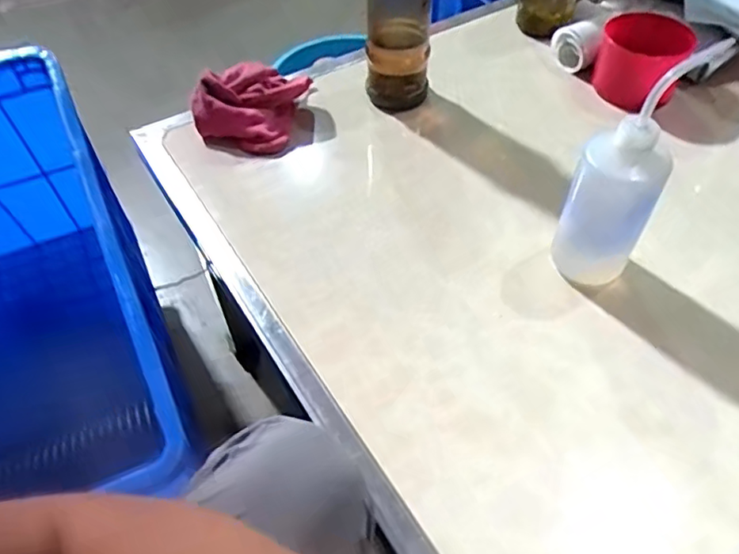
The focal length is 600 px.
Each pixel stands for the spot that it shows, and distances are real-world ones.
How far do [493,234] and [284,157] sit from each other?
272 millimetres

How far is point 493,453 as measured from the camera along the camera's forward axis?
47.5 cm

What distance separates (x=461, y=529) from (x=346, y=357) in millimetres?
173

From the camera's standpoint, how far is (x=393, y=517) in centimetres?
44.8

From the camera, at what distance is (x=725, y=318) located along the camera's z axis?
1.808 ft

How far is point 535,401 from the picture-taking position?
50.0 centimetres

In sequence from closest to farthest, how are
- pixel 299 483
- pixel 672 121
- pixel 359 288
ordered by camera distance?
1. pixel 299 483
2. pixel 359 288
3. pixel 672 121

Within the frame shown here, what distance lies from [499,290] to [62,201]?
31.28 inches

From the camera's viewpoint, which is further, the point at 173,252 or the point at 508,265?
the point at 173,252

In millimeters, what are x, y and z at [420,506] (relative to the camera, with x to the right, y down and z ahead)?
(39, 175, 460)

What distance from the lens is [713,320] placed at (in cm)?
55.2

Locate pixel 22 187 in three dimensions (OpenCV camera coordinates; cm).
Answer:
(-57.0, -14.6, 99.1)

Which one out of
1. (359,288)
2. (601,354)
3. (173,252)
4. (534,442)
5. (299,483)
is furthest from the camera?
(173,252)

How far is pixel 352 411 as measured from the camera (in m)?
0.505

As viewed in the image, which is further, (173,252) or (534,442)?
(173,252)

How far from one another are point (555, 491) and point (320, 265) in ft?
0.995

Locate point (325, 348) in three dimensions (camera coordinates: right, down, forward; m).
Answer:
(-0.040, 0.065, 0.549)

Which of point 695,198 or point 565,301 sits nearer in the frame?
point 565,301

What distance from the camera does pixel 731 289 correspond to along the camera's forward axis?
582 mm

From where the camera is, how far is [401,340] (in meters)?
0.544

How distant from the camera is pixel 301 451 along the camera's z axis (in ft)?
1.354

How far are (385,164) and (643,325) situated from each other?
339 mm

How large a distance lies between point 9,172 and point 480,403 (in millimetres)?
848
